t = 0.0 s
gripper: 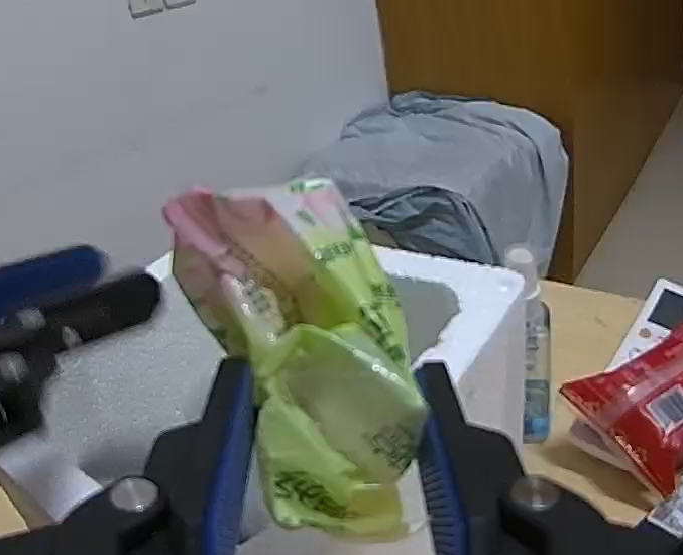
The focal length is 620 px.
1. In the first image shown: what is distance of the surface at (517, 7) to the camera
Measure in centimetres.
Approx. 146.8 centimetres.
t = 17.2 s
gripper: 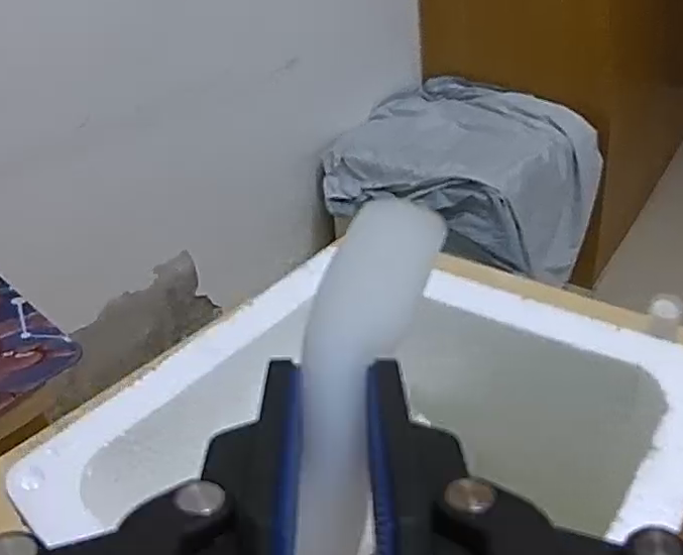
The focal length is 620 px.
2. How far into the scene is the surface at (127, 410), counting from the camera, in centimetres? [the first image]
Approx. 28.3 centimetres.
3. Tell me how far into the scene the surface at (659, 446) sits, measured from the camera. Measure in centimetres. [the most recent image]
Approx. 16.1 centimetres.
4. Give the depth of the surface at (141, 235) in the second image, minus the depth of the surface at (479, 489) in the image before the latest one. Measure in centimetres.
110.4 centimetres.
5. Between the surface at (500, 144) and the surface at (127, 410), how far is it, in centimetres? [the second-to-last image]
Approx. 134.0 centimetres.
